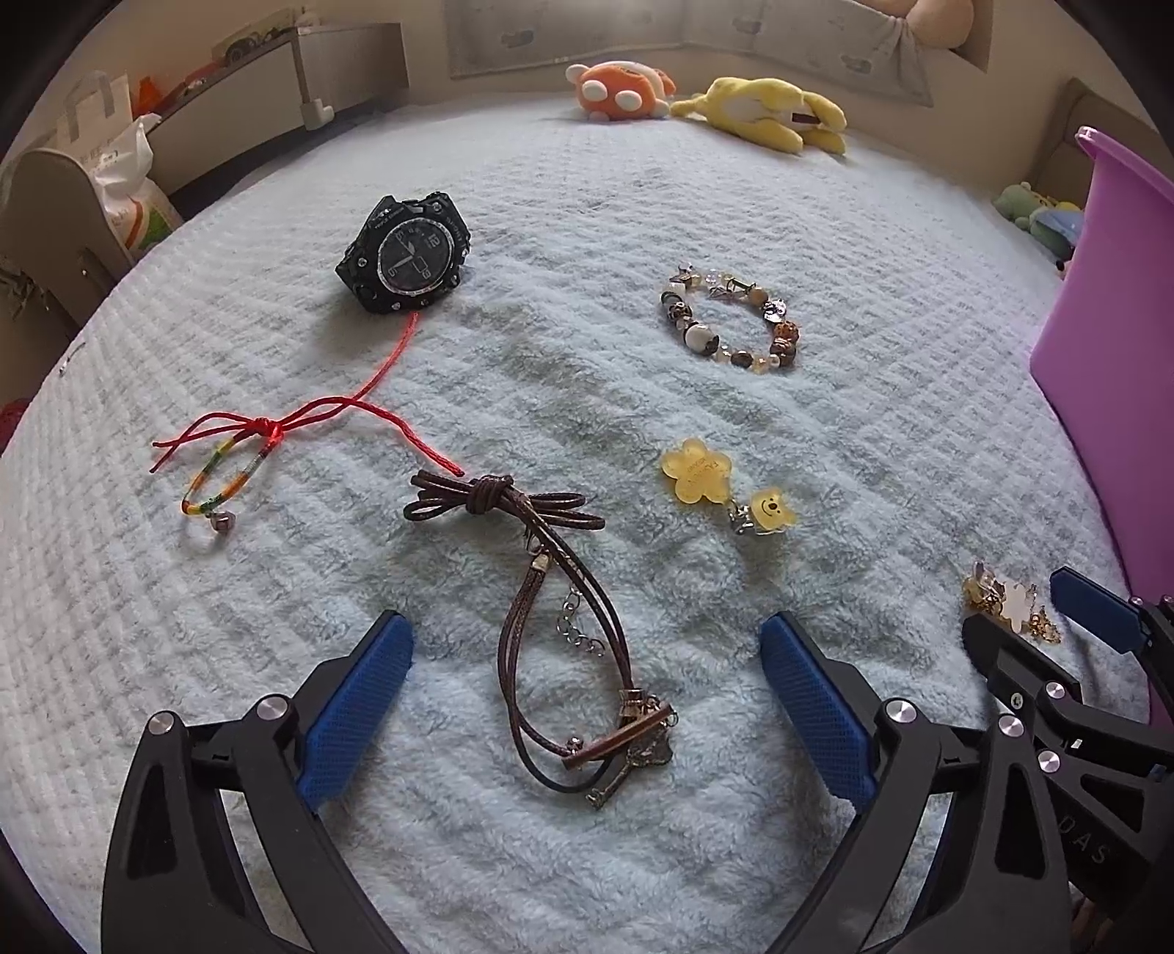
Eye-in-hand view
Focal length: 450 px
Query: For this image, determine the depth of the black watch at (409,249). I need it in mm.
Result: Maybe 173 mm.
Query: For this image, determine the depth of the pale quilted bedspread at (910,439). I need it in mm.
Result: Maybe 140 mm.
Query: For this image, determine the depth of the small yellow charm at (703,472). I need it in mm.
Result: Maybe 123 mm.
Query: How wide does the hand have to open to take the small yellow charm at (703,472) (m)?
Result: Around 0.020 m, I'd say.
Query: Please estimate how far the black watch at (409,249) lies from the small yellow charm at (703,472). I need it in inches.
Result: Approximately 6.4 in.
